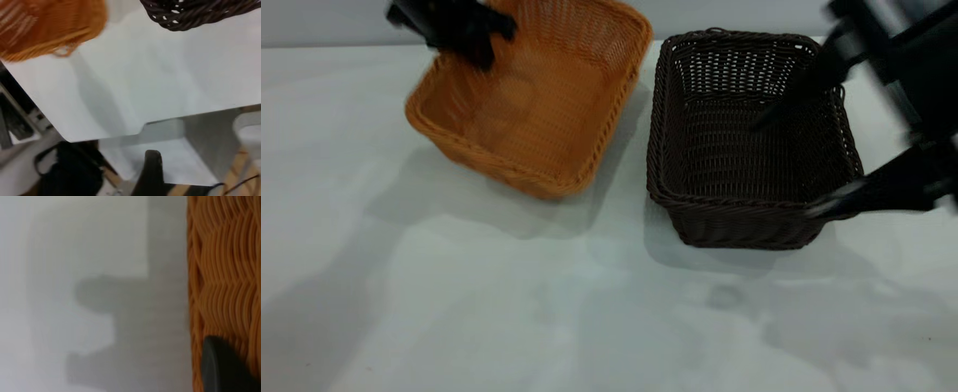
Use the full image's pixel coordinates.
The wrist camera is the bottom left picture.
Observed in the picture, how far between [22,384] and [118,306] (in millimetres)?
119

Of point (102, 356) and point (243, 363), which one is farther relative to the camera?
point (102, 356)

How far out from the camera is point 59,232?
25.7 centimetres

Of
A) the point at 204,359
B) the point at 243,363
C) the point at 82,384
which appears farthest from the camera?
the point at 82,384

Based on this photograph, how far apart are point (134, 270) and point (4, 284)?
130mm

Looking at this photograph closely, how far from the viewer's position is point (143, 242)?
260mm

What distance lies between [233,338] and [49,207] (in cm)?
22.3

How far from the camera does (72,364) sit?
0.248 metres

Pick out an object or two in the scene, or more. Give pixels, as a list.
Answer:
- orange weave (224,277)

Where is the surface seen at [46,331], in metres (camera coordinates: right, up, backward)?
(-0.085, -0.034, -0.249)

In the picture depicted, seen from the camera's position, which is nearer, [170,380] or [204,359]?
[204,359]

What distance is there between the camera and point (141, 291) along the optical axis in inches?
10.04

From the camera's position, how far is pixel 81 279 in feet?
0.832

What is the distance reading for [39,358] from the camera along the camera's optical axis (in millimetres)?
247

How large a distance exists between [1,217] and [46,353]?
14.5 centimetres

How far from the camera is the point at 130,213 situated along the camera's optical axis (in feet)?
0.857

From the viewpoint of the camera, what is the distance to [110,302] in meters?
0.253

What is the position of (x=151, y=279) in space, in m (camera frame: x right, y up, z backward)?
(0.019, 0.018, -0.256)
